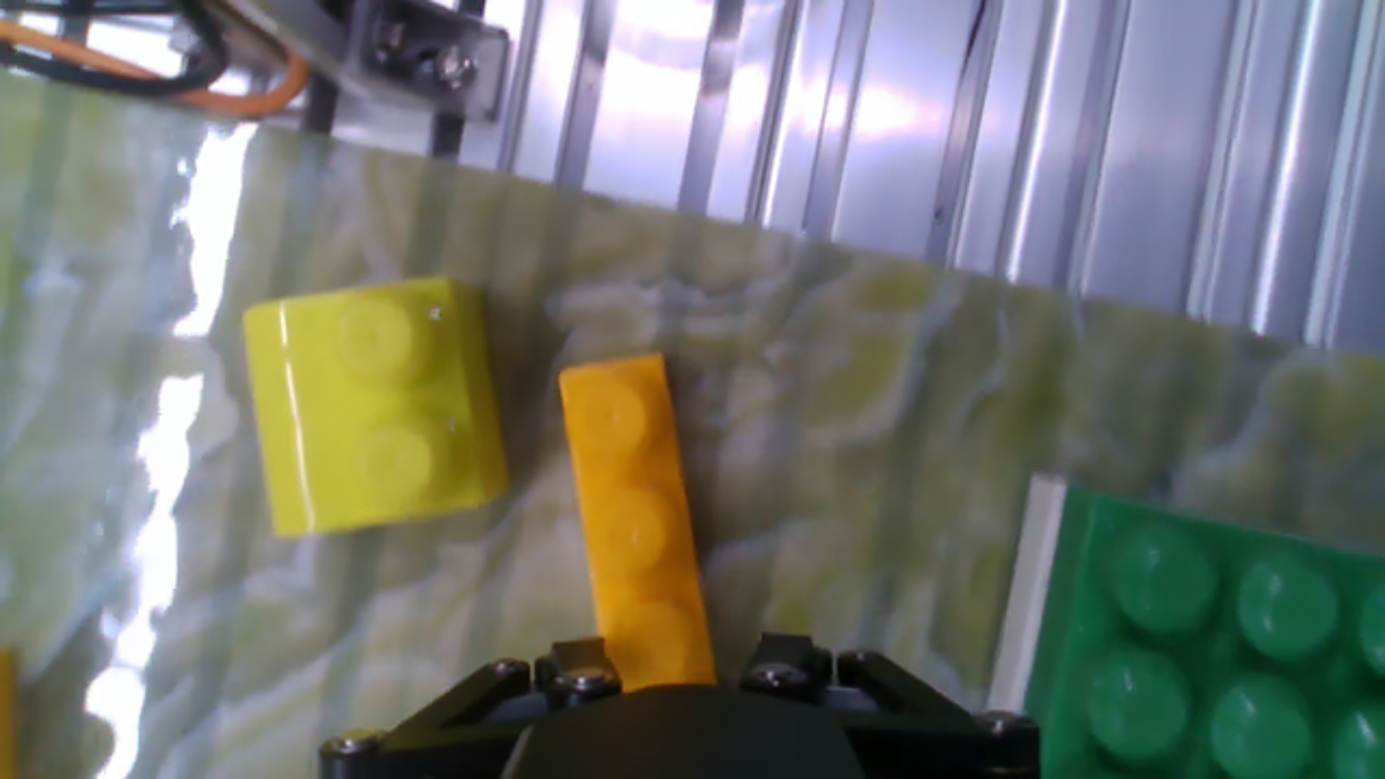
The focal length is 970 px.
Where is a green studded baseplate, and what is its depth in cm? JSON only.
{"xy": [1208, 678], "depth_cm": 24.8}
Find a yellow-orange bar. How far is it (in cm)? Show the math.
Location: (617, 410)
Edges: (585, 534), (690, 517)
Span in pixels = sqrt((690 - 585)**2 + (534 - 517)**2) = 106 px
True span ~ 3.1 cm
Depth = focal length * true span / span in pixels = 970 * 3.1 / 106 = 28.4 cm
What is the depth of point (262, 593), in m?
0.304
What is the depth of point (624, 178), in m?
0.307
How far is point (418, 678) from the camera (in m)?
0.304
